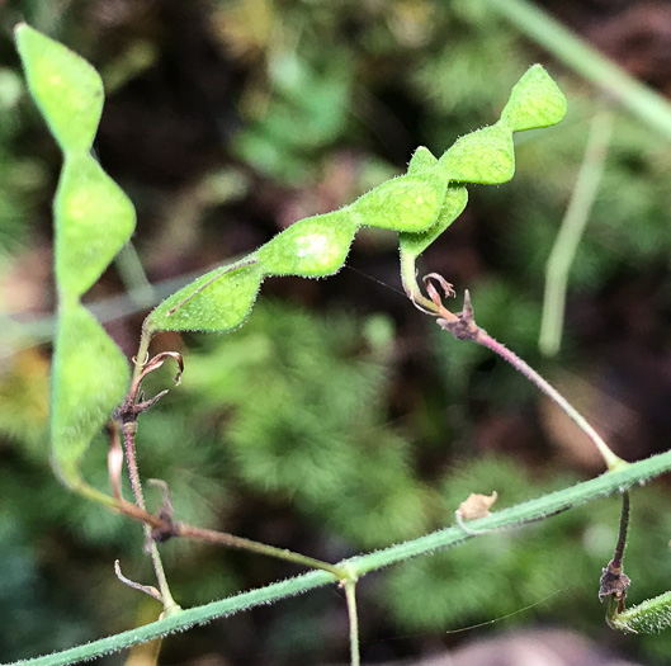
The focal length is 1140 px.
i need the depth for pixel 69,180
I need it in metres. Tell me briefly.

0.048 m from the camera.

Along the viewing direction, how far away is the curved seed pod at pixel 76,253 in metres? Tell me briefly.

Somewhere near 0.047 m.

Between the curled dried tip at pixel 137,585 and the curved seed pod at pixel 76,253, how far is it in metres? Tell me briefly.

0.019 m or so.

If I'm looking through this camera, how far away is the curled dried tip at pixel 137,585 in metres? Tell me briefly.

Looks like 0.058 m.

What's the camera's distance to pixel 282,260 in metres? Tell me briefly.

0.058 m.

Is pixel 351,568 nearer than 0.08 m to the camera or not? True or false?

True.

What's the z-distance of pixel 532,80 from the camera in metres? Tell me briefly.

I'd estimate 0.061 m.

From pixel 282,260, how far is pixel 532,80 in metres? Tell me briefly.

About 0.017 m apart.

